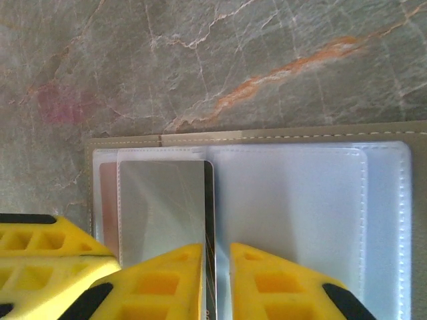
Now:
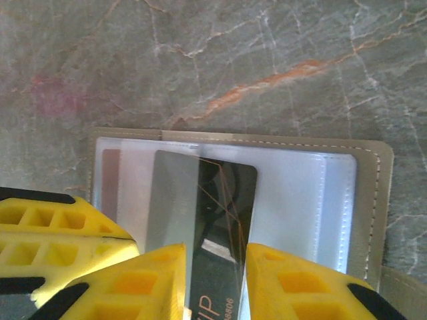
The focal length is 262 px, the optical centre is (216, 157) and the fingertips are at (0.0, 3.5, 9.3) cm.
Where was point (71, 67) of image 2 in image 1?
[65, 72]
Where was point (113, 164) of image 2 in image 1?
[110, 178]
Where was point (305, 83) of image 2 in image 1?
[338, 67]
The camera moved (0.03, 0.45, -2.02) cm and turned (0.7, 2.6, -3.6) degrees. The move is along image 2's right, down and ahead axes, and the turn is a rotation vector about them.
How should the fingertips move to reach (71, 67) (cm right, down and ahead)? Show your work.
Match in image 1: (65, 72)
Lens distortion: small
Corrected for the turn = (65, 72) rotated by (-0.7, -2.6, 3.6) degrees = (55, 63)
Parallax in x = 55 - 71 = -16 px
Pixels from centre = 55 - 216 = -161 px
Depth = (focal length × move right - pixels from centre × move ahead) / parallax = (262 × 0.03 - (-161) × (-2.02)) / (-16) = (7.86 - 325.22) / (-16) = -317.36 / (-16) = 19.8 cm
Right of the camera ≈ -11.1 cm
Down from the camera ≈ -7.0 cm
From the fingertips = (right, down, depth) - fingertips = (-11.1, -7.0, 19.8) - (0.0, 3.5, 9.3) = (-11.1, -10.5, 10.5) cm
Between the fingers? no
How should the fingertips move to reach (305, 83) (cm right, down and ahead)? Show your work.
Match in image 1: (338, 67)
Lens distortion: small
Corrected for the turn = (338, 67) rotated by (-0.7, -2.6, 3.6) degrees = (329, 80)
Parallax in x = 329 - 305 = 24 px
Pixels from centre = 329 - 216 = 113 px
Depth = (focal length × move right - pixels from centre × move ahead) / parallax = (262 × 0.03 - 113 × (-2.02)) / 24 = (7.86 - (-228.26)) / 24 = 236.12 / 24 = 9.8 cm
Right of the camera = (x - centre x) × depth / focal length = (305 - 216) × 9.8 / 262 = 3.3 cm
Down from the camera = (y - centre y) × depth / focal length = (83 - 157) × 9.8 / 262 = -2.8 cm
From the fingertips = (right, down, depth) - fingertips = (3.3, -2.8, 9.8) - (0.0, 3.5, 9.3) = (3.3, -6.3, 0.5) cm
Between the fingers? no
